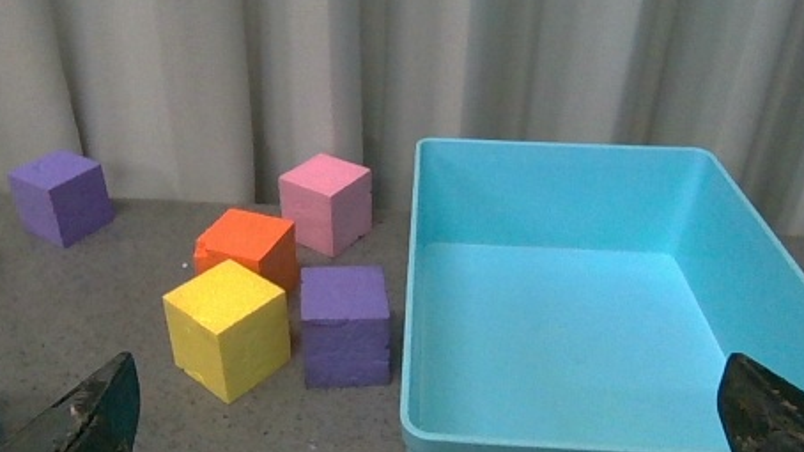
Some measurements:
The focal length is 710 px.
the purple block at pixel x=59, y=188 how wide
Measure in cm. Approximately 8.7 cm.
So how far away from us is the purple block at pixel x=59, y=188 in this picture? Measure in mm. Approximately 624 mm.
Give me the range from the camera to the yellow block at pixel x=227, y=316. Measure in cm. Approximately 45.3 cm.
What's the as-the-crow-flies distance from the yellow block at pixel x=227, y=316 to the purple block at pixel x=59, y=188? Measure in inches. Approximately 10.4 in.
